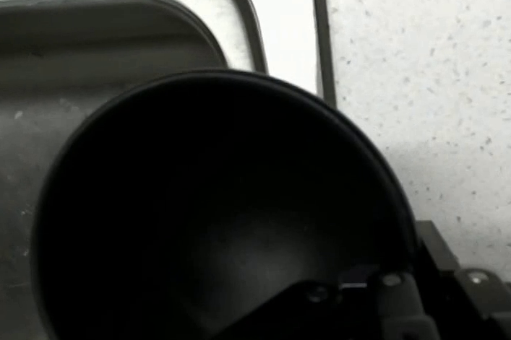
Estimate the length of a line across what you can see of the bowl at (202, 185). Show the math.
True span ≈ 11.5 cm
Edge pixels: (40, 285), (364, 135)
Span in the image = √((364 - 40)² + (285 - 135)²) = 357 px
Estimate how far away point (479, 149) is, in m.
0.26
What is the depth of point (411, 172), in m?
0.27
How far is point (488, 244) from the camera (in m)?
0.27
